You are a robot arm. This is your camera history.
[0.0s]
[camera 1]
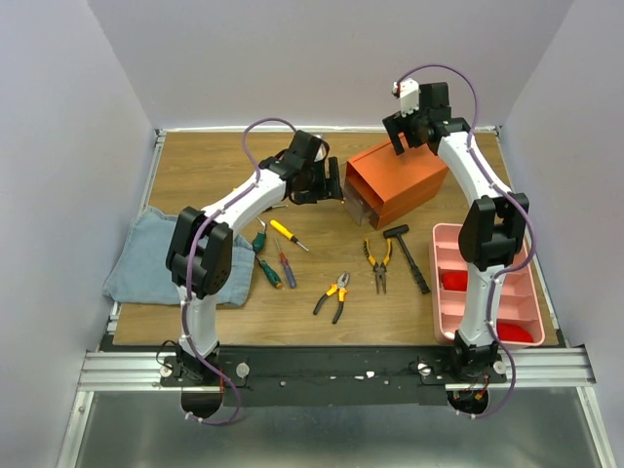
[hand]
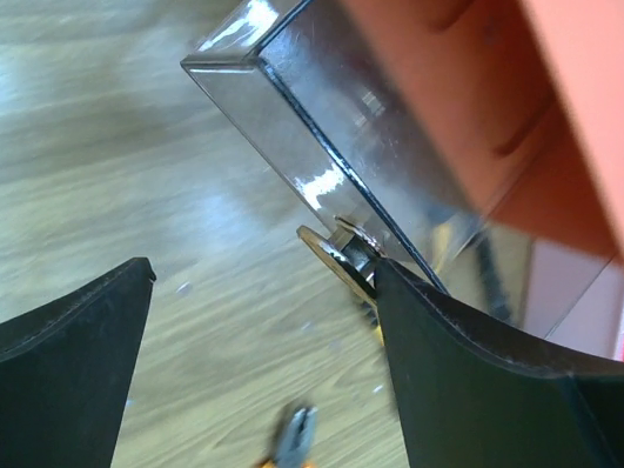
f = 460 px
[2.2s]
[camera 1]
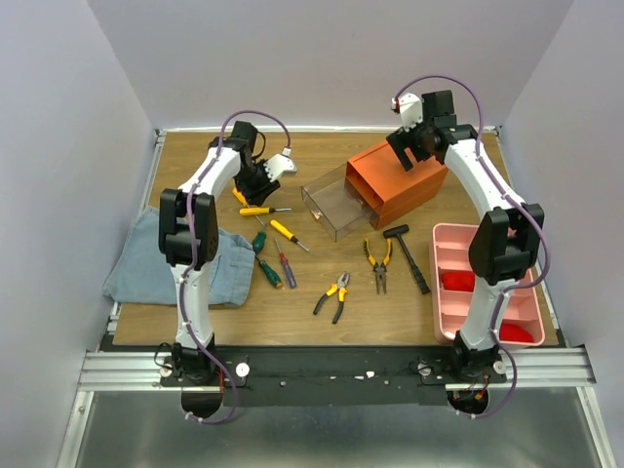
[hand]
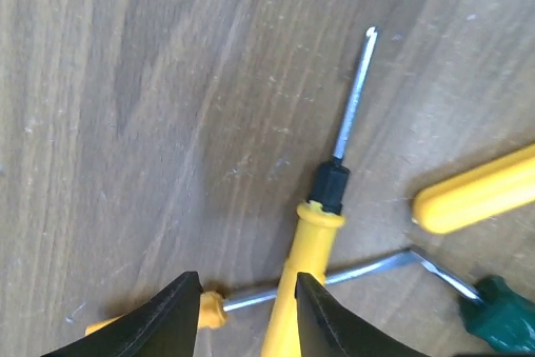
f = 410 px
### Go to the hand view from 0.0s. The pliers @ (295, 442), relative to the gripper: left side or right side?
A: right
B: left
A

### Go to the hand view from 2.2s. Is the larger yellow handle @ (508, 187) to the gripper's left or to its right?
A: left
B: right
B

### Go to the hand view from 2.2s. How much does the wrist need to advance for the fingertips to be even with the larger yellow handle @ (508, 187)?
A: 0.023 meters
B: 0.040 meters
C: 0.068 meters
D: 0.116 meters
A

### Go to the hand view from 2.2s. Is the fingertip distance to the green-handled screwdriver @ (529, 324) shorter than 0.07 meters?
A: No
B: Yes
A

